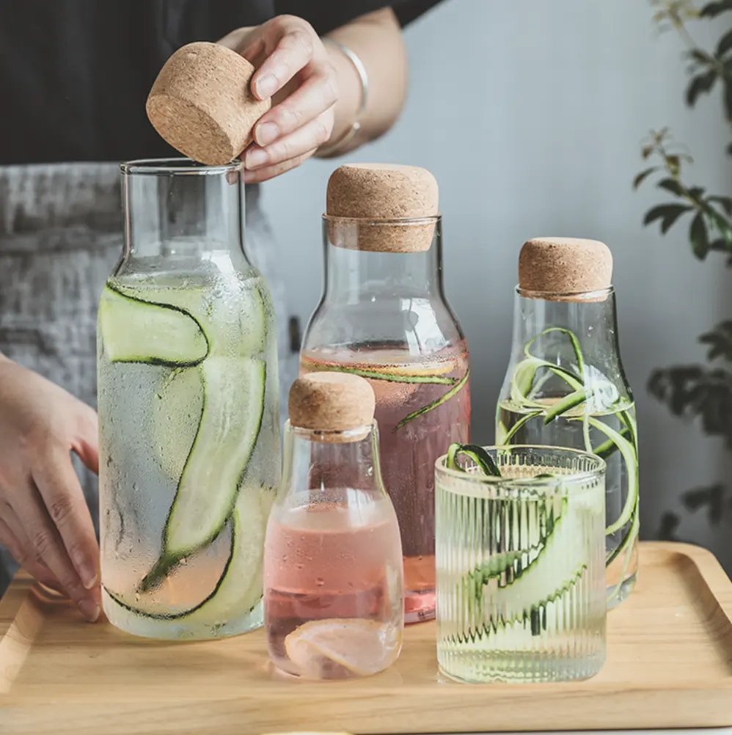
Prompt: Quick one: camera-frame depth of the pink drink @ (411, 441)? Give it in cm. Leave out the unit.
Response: 86.9

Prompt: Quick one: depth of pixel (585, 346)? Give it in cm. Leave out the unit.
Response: 89.3

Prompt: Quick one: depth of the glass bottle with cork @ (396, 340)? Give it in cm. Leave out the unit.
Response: 86.8

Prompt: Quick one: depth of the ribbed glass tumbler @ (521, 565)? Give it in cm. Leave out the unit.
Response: 79.2

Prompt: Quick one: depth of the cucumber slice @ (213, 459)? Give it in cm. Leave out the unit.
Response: 84.4

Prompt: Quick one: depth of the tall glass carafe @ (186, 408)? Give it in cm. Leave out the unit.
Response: 84.0

